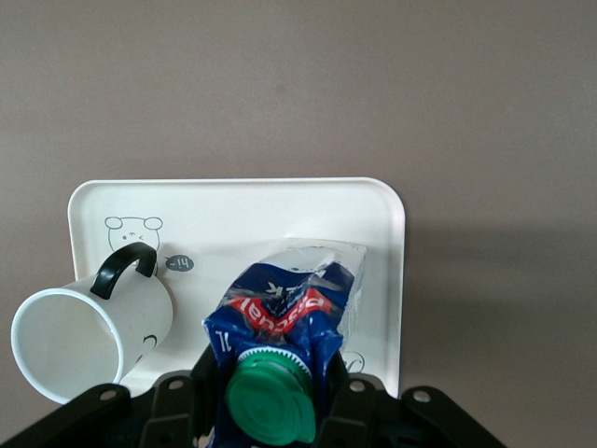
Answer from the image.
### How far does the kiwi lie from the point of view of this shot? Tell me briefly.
I can't find the kiwi in this picture.

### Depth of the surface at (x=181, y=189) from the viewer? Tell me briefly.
Depth: 326 mm.

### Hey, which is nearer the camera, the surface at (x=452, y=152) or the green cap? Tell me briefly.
Should be the green cap.

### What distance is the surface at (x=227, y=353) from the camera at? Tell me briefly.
I'd say 131 mm.

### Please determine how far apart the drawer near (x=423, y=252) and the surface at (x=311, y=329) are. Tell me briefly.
I don't see the drawer anywhere in the frame.

